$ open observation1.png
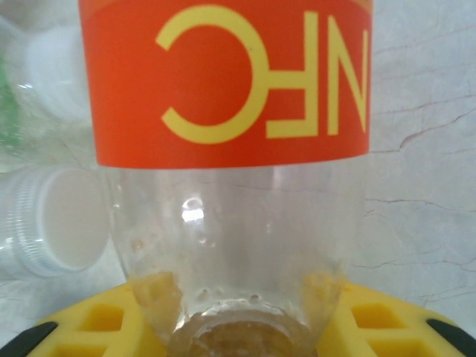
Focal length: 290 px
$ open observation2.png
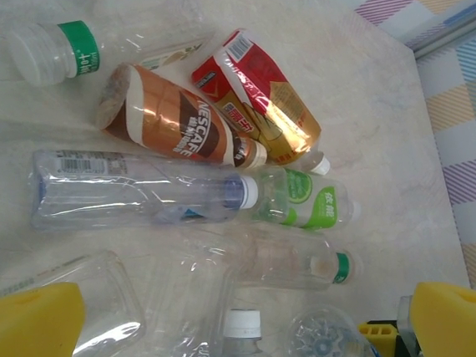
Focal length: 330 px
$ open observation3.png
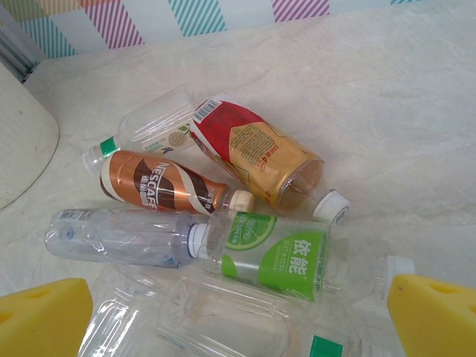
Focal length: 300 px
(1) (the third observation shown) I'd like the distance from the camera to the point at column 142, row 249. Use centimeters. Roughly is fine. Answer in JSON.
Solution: {"estimate_cm": 27}
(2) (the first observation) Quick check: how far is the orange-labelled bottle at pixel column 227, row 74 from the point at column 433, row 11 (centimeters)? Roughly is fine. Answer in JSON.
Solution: {"estimate_cm": 12}
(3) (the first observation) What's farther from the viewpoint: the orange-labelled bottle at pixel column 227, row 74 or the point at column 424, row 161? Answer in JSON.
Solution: {"estimate": "point at column 424, row 161"}
